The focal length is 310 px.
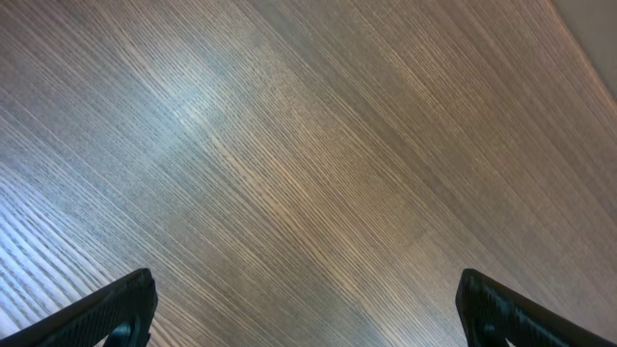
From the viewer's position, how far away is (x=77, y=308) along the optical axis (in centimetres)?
6.8

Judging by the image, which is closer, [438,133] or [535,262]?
[438,133]

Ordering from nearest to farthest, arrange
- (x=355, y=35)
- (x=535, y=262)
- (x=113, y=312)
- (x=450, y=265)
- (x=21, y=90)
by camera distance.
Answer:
(x=113, y=312)
(x=21, y=90)
(x=355, y=35)
(x=450, y=265)
(x=535, y=262)

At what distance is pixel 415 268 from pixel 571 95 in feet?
0.88

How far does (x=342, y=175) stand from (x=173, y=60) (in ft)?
0.56

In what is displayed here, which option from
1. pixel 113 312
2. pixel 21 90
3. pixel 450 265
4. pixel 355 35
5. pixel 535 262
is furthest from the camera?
pixel 535 262

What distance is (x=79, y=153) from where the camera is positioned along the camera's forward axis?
23.5 cm

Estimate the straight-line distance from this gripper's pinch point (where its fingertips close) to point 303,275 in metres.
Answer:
0.19

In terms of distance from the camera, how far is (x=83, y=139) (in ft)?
0.77

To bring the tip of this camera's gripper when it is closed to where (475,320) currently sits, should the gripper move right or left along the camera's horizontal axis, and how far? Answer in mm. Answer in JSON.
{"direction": "right", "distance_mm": 47}

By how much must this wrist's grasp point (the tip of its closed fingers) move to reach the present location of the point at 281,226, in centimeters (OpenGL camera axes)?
(-2.2, -1.1, -17.5)

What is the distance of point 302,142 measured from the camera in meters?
0.28

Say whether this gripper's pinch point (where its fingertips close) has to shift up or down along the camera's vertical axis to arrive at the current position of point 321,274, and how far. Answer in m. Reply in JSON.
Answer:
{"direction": "down", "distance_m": 0.055}

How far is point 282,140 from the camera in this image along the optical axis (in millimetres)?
271

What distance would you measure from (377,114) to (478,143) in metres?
0.12

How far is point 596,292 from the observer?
13.99 inches

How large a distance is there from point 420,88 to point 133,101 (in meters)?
0.26

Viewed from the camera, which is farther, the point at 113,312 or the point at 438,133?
the point at 438,133

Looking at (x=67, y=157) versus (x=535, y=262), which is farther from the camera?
(x=535, y=262)

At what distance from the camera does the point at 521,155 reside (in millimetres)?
331

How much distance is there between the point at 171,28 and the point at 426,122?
9.53 inches

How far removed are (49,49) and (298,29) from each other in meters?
0.19

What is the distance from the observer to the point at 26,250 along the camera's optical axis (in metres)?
0.23

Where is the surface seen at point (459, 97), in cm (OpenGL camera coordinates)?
(15.1, 7.7, -31.4)

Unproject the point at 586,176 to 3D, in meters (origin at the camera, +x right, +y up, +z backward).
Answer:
(0.317, -0.003, -0.353)

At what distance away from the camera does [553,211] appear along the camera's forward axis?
0.34 metres

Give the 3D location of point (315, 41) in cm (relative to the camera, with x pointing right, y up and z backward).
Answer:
(0.6, 11.8, -27.9)
